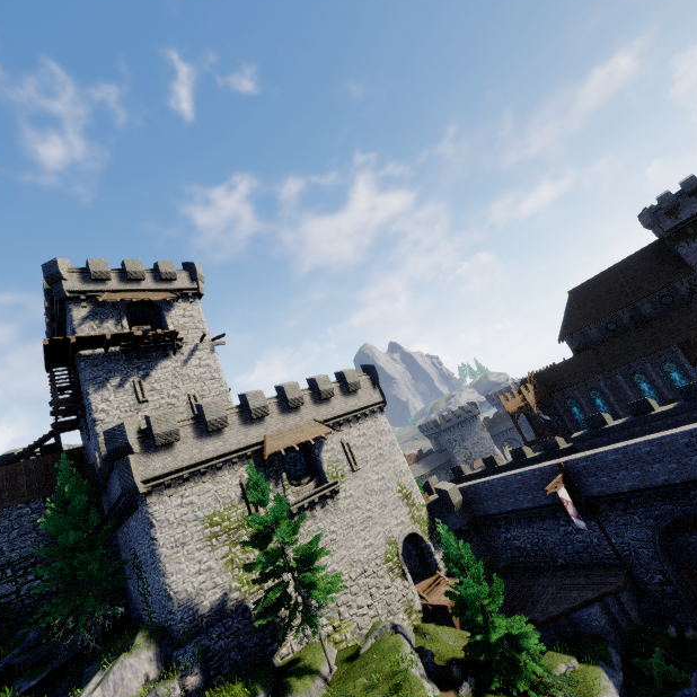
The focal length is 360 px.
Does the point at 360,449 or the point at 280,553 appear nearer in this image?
the point at 280,553

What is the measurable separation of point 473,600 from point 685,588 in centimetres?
1365

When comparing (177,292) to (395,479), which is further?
(177,292)

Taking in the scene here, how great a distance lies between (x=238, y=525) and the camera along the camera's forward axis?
851 inches

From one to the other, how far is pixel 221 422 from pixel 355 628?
14.9 m

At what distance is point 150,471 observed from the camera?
20.0 metres

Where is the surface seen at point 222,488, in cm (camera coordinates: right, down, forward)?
(-770, 860, 2205)

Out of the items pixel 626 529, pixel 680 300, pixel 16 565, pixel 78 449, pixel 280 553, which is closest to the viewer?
pixel 280 553

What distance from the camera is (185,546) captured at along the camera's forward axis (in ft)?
64.5

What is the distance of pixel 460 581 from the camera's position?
20.6 meters

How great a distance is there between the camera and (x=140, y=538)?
67.1 ft

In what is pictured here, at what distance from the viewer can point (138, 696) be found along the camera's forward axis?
1533cm

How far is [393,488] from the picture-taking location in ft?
95.6

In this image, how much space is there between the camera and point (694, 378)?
3821 centimetres

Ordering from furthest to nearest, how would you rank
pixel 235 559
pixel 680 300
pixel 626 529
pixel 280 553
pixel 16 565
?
pixel 680 300, pixel 16 565, pixel 626 529, pixel 235 559, pixel 280 553

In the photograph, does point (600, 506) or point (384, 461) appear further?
point (384, 461)

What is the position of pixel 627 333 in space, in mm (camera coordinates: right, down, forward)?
(33184, -1753, 43098)

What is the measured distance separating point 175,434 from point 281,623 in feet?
39.5

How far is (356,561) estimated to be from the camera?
24.7 metres

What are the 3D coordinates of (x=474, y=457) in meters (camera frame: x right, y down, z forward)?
(26.96, 23.52, 77.93)

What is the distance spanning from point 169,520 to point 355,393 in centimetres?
1637

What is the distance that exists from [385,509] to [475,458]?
56785 millimetres

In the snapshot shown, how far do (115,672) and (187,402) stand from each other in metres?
16.2
